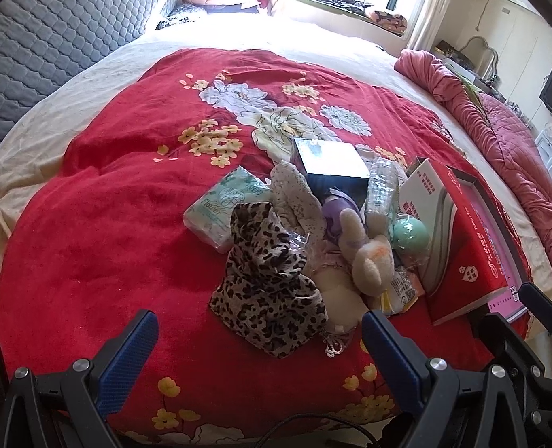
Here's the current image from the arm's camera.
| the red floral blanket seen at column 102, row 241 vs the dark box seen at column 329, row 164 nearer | the red floral blanket |
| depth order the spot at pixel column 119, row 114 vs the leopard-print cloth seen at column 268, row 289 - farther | the spot at pixel column 119, row 114 |
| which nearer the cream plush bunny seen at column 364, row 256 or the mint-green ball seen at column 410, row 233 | the cream plush bunny |
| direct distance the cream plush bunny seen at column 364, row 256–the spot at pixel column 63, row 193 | 308 millimetres |
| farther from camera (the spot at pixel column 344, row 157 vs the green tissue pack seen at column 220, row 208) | the spot at pixel column 344, row 157 |
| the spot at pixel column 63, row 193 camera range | 200 millimetres |
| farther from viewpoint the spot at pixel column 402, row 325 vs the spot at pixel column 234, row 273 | the spot at pixel column 402, row 325 |
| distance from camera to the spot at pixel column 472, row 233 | 196 millimetres |
